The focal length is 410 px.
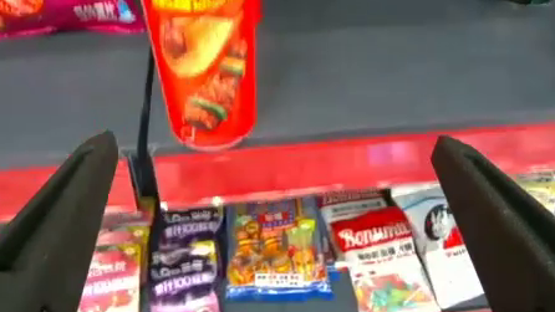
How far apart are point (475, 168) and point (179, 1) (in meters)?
0.157

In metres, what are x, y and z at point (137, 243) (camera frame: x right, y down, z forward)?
(-0.230, 0.144, 0.650)

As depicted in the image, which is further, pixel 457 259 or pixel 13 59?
pixel 457 259

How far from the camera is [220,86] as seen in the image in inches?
9.72

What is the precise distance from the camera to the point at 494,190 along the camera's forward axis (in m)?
0.103

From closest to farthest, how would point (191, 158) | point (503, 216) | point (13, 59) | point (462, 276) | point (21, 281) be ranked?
1. point (21, 281)
2. point (503, 216)
3. point (191, 158)
4. point (13, 59)
5. point (462, 276)

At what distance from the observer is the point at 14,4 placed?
14.31 inches

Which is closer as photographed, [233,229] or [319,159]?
[319,159]

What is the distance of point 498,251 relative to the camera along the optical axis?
0.097 m

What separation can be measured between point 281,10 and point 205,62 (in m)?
0.217

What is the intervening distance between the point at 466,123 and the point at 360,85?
0.083m

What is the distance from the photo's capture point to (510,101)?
31.9 centimetres

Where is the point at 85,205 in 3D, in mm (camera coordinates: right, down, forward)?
(-47, 12, 95)

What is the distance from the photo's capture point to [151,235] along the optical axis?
2.241ft

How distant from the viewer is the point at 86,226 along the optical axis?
3.79 inches

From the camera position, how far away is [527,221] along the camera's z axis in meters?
0.097

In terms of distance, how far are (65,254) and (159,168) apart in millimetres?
196

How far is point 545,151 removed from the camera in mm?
305

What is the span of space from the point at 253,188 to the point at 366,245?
41.1 centimetres

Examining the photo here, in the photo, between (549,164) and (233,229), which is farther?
(233,229)

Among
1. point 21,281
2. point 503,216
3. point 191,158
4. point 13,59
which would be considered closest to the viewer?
point 21,281

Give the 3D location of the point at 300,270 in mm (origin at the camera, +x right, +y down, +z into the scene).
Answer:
(36, 178, 628)

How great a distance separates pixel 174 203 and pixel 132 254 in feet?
1.307
